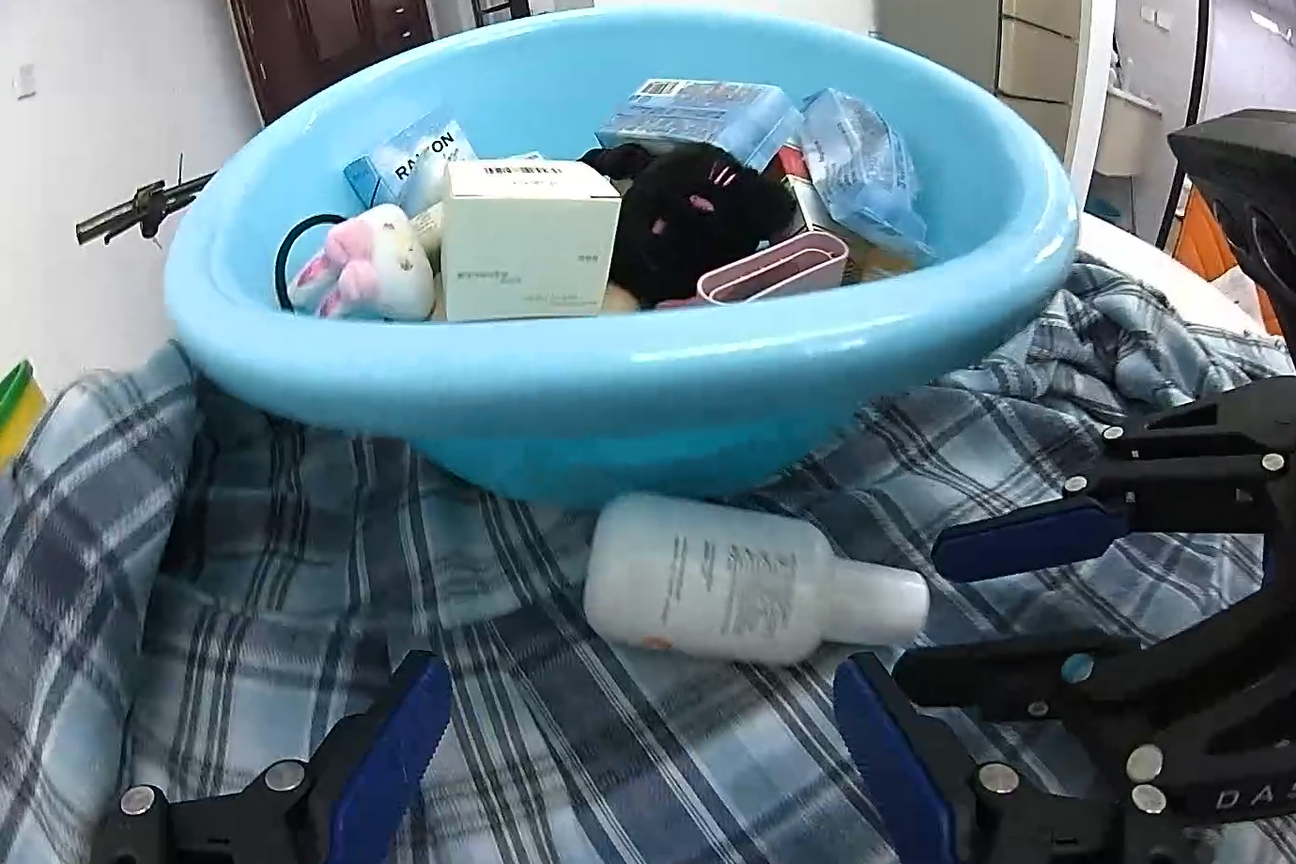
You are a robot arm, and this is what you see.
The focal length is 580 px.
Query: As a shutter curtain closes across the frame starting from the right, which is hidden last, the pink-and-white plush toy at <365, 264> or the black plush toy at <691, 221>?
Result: the pink-and-white plush toy
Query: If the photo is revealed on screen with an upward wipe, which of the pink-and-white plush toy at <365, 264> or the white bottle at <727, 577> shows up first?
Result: the white bottle
